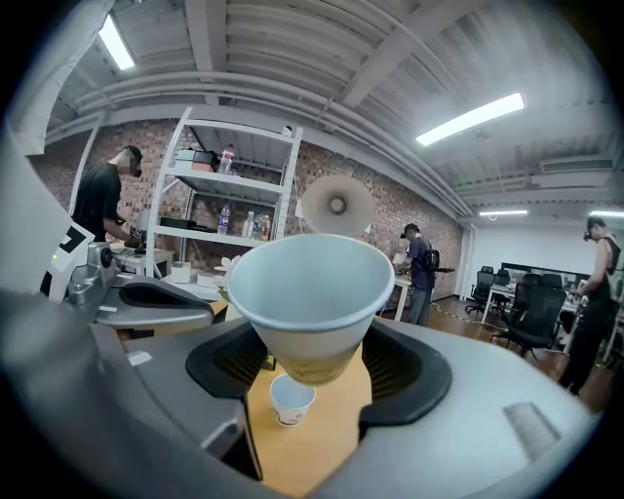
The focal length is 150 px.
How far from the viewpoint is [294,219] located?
166.7cm

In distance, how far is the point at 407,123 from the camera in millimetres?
1492

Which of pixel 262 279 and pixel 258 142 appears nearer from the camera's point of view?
pixel 262 279

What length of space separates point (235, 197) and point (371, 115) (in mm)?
2078

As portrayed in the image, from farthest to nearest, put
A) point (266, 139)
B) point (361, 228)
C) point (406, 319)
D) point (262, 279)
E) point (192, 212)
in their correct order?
1. point (406, 319)
2. point (192, 212)
3. point (266, 139)
4. point (361, 228)
5. point (262, 279)

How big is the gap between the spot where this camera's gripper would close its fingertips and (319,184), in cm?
20.9

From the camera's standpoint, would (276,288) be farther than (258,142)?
No

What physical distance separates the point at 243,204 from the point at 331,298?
1628 millimetres

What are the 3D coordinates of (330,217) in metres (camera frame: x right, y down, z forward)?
(0.038, -0.068, 0.353)

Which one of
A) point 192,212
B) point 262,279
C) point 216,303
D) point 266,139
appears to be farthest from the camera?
point 192,212

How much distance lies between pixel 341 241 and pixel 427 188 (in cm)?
369.4

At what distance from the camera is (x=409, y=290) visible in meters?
2.549

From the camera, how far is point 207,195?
1297 millimetres

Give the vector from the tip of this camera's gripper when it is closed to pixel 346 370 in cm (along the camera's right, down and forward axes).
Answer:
(9.3, 28.4, 21.2)

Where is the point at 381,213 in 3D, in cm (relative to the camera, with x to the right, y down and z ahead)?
(103.7, -49.0, 211.8)

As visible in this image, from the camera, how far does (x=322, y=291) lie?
0.319ft

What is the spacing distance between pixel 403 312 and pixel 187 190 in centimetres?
371.5

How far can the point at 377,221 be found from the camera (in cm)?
209.6

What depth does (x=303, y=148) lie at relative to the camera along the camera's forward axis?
1.634 meters

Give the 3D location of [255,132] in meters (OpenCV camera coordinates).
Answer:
(-0.434, -0.844, 0.884)

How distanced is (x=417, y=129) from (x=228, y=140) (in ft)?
7.963

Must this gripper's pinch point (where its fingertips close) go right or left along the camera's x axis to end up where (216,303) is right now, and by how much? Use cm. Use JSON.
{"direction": "left", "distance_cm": 42.1}

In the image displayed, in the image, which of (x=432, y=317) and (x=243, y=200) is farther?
(x=432, y=317)

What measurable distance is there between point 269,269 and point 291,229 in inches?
63.14

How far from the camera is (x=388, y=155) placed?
1808mm

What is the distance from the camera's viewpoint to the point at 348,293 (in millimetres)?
88

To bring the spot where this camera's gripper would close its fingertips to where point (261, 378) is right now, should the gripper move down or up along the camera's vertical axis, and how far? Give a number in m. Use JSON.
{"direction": "down", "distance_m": 0.251}
